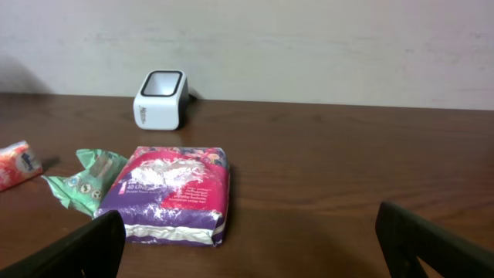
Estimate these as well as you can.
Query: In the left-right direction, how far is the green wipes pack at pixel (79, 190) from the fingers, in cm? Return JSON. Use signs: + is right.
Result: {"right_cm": -19.3}
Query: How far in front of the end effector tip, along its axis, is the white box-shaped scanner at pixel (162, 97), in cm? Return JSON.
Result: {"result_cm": 38.6}
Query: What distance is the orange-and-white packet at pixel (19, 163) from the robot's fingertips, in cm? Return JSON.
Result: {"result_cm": 40.3}
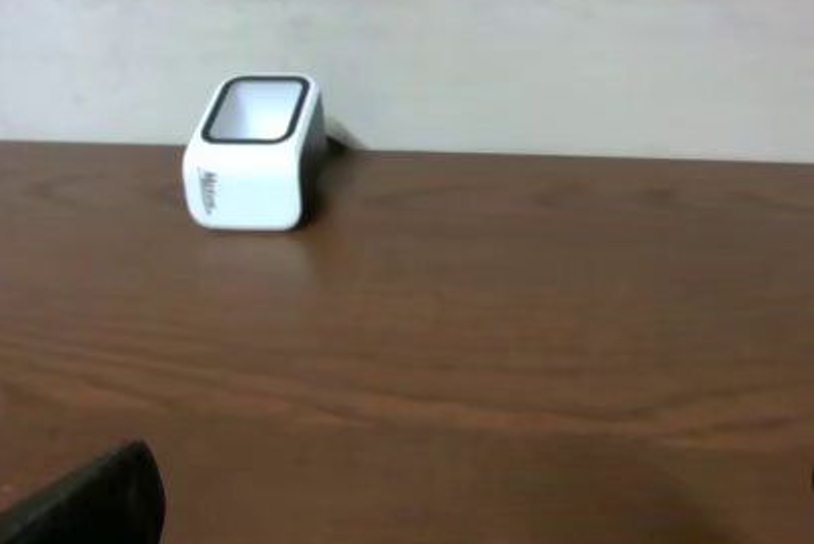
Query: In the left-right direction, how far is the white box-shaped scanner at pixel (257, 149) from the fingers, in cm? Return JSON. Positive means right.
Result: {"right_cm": -15.7}
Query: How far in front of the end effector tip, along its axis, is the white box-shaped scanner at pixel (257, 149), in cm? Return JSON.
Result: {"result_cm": 38.3}
